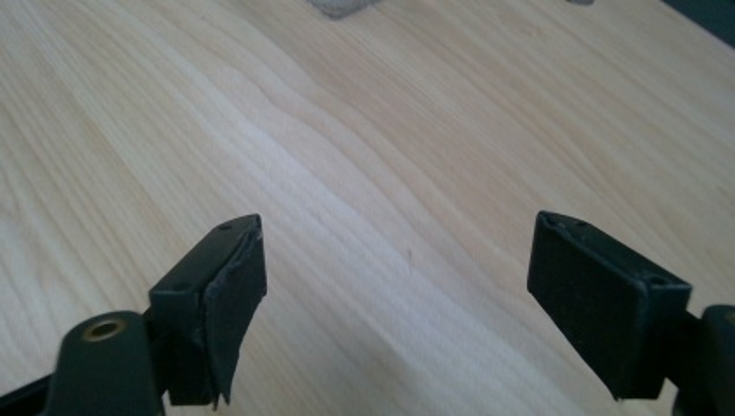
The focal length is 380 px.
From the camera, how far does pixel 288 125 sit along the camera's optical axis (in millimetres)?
180

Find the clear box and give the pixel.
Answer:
(342, 6)

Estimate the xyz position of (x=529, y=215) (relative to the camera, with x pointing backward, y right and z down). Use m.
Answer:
(-0.189, 0.082, 0.004)

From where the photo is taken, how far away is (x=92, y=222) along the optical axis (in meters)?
0.138

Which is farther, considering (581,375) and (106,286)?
(581,375)

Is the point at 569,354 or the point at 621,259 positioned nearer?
the point at 621,259

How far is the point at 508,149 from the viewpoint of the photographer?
207mm

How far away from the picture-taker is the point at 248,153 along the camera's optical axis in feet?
0.550

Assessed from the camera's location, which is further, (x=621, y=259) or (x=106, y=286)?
(x=106, y=286)

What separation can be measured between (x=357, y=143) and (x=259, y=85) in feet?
0.187

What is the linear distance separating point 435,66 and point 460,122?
42mm

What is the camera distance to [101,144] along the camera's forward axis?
153 millimetres

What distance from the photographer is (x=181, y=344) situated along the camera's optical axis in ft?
0.207

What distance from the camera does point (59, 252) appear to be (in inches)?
5.17

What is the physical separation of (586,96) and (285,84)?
0.195m

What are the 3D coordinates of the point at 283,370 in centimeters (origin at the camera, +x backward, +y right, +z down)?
(-13.1, -2.9, 5.7)

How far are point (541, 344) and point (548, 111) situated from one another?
0.464ft

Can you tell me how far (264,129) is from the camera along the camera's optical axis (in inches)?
6.90
